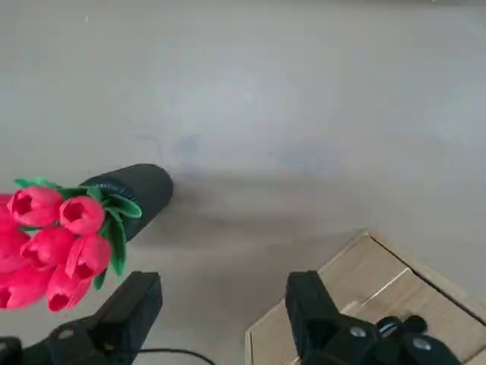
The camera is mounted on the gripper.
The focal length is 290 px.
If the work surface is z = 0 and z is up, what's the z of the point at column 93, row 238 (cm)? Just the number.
31.5
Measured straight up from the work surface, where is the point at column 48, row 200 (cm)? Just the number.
33.0
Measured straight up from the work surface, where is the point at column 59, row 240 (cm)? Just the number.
32.2
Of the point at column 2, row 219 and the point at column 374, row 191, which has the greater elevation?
point at column 2, row 219
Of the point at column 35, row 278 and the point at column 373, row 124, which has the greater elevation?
point at column 35, row 278
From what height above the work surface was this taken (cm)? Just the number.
55.6
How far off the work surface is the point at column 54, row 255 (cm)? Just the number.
33.2
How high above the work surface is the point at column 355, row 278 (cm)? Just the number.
10.0
